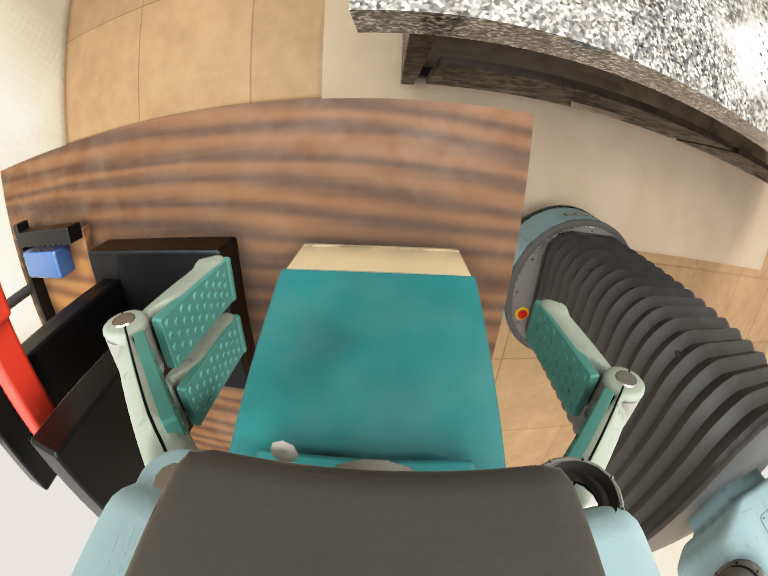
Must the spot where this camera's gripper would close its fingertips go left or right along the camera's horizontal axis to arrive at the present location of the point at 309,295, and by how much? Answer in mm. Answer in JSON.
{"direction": "left", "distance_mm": 49}

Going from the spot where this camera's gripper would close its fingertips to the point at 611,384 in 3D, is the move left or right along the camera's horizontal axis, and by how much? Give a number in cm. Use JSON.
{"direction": "right", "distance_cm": 6.6}

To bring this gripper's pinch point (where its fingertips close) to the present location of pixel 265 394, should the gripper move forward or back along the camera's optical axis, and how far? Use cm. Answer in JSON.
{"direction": "forward", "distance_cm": 3.7}

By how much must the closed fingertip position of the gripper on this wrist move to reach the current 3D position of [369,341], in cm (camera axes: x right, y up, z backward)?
(-0.8, -2.1, -6.3)

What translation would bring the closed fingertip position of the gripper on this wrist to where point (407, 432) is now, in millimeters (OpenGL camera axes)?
(12, -62, -26)

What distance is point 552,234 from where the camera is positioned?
907mm

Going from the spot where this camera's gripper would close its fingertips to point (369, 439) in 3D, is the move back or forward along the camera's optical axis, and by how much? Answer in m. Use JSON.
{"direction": "forward", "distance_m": 0.023}

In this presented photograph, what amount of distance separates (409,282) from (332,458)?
5.06 inches

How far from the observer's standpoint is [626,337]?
0.54 meters

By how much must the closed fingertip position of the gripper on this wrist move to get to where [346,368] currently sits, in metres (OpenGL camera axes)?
(-0.021, -0.034, -0.051)

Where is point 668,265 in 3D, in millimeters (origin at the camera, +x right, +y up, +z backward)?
(1309, 104, -1181)

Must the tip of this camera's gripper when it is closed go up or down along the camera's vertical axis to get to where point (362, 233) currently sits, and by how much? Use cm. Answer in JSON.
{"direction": "up", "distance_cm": 5.8}

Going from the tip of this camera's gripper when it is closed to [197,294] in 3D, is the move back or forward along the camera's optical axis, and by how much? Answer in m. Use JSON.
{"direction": "back", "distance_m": 0.033}

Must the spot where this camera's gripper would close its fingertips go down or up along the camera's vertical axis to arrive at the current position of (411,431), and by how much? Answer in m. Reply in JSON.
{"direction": "down", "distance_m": 0.061}

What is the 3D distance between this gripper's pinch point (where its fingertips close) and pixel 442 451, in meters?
0.08

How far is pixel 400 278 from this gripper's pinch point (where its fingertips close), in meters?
0.10

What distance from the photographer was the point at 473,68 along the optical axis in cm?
56.5

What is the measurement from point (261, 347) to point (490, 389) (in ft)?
0.44

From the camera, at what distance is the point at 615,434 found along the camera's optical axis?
69mm

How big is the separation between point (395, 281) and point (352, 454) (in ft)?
0.39
